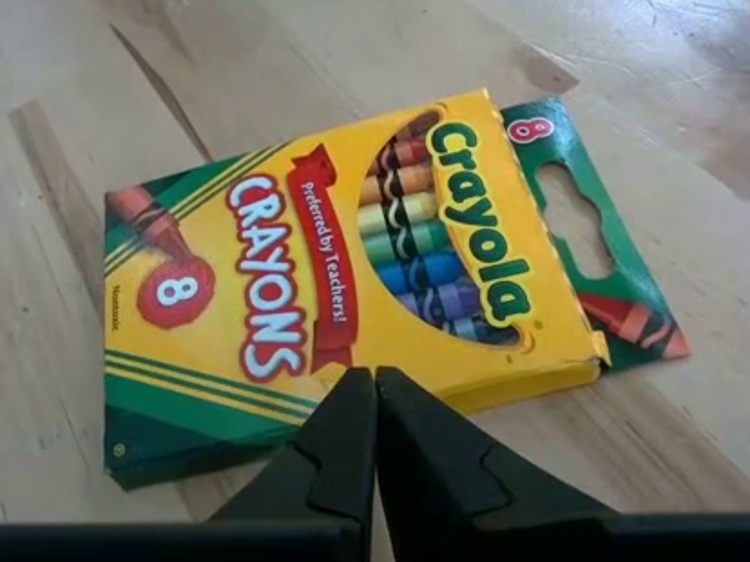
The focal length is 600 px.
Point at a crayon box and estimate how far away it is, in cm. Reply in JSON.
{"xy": [341, 251], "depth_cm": 12.4}
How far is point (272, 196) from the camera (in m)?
0.134
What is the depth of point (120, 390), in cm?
12.1
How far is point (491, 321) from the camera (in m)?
0.111
